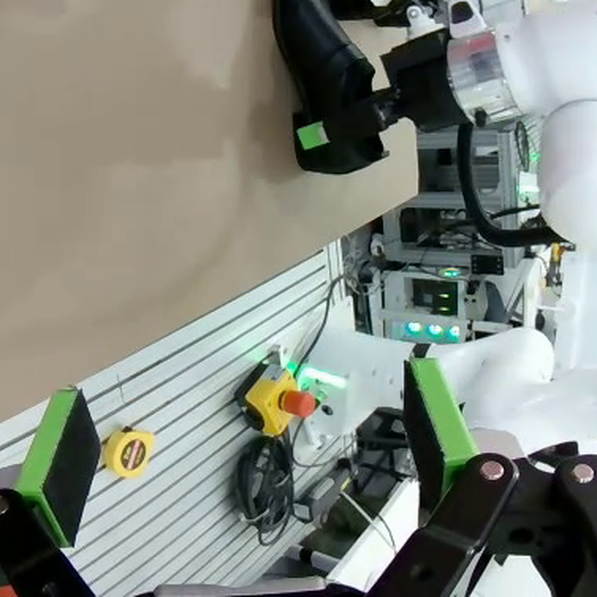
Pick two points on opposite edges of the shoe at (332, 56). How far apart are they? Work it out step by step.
Actual size ~ 8.5 cm
Edge pixels: (286, 65), (360, 52)
Size in the image = sqrt((360 - 286)**2 + (65 - 52)**2) = 75 px
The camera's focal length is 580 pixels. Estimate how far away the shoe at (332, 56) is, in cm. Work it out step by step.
Distance from the camera = focal length * actual size / size in the image = 580 * 8.5 / 75 = 65.7 cm
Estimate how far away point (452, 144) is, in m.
2.44
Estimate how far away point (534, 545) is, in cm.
9.1
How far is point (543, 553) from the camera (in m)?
0.09
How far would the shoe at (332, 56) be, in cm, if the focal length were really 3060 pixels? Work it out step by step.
Distance from the camera = focal length * actual size / size in the image = 3060 * 8.5 / 75 = 346.8 cm
